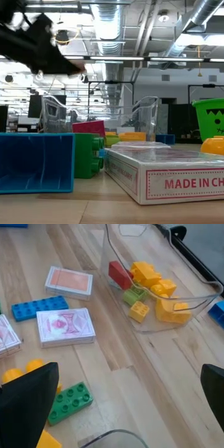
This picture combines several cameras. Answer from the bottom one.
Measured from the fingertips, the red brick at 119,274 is 34.4 centimeters away.
